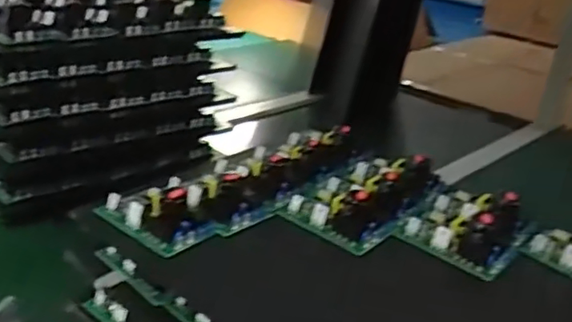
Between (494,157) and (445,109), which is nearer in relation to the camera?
(494,157)

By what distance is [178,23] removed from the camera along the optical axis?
2.909 ft

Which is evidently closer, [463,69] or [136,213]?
[136,213]

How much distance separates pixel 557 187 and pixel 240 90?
926 mm

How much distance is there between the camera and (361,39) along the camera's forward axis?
1212mm

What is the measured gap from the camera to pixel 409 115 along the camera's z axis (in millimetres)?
1704

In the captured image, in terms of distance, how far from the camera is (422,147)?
1676 millimetres

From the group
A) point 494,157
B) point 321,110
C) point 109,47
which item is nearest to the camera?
point 109,47

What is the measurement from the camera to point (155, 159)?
957 millimetres

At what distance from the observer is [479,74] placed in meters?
2.05

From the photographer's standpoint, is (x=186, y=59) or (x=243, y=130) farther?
(x=243, y=130)

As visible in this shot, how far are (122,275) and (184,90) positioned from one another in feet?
1.40

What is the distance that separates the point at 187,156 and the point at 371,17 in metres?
0.47

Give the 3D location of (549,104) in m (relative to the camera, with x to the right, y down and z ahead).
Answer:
(0.603, -0.129, 1.371)

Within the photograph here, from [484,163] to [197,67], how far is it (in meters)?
0.59

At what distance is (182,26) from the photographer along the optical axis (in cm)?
89.6

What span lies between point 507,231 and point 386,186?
135 mm

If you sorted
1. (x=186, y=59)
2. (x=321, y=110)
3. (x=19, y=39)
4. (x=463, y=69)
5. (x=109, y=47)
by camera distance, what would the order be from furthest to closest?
(x=463, y=69), (x=321, y=110), (x=186, y=59), (x=109, y=47), (x=19, y=39)

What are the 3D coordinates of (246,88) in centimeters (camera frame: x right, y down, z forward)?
(-11.3, -20.6, 170.8)

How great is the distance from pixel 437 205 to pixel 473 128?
3.264 ft

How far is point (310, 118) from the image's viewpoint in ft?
4.51

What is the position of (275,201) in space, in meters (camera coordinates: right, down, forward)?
(-0.011, 0.044, 0.653)

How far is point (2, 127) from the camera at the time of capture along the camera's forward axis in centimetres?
78.7
